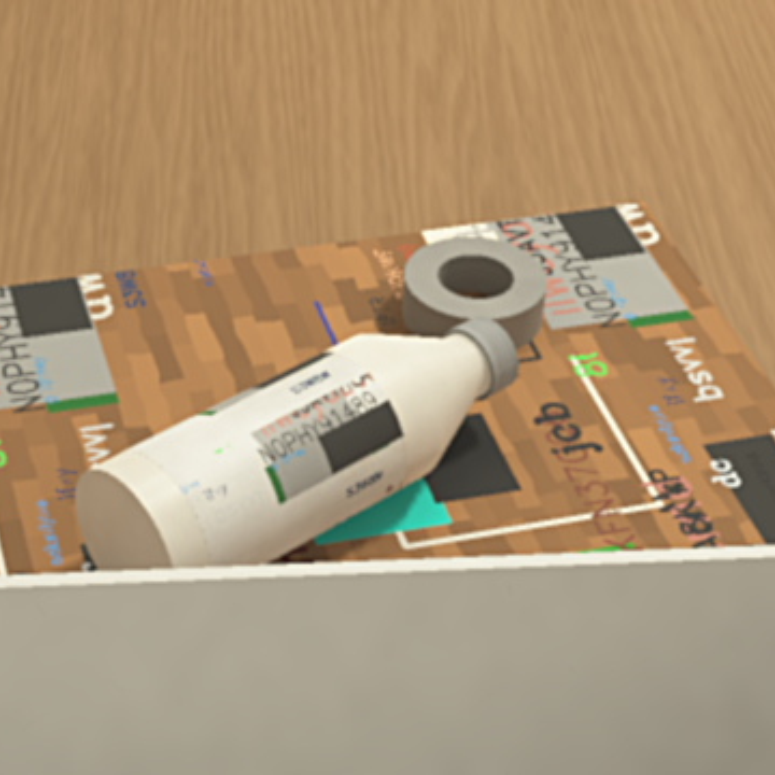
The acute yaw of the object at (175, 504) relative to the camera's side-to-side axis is 42°.
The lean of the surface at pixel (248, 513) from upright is 28°.
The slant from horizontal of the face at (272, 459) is 37°.
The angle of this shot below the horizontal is 38°.
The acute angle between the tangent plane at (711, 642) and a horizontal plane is 90°.
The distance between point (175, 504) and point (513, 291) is 8.7 in.
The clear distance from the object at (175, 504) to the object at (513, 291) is 1.0 in.
